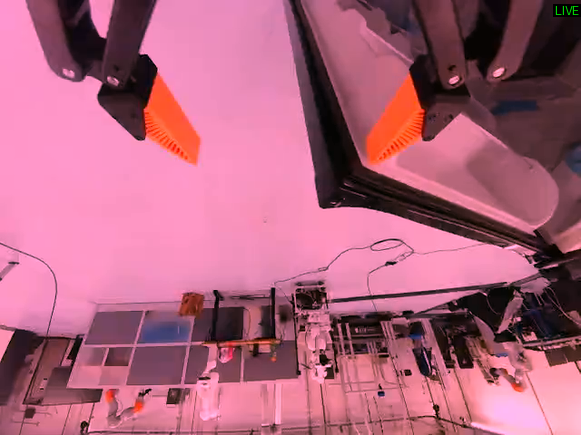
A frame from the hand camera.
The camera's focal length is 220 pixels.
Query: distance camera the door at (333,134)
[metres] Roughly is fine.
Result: 0.2
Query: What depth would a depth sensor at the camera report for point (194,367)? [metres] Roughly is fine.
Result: 3.2
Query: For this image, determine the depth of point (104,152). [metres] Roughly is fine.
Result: 1.1
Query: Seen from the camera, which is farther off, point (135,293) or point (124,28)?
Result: point (135,293)
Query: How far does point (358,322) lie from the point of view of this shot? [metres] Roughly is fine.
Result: 5.4
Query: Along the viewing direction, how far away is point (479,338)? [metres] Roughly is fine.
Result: 6.2
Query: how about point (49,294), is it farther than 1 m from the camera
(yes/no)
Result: yes
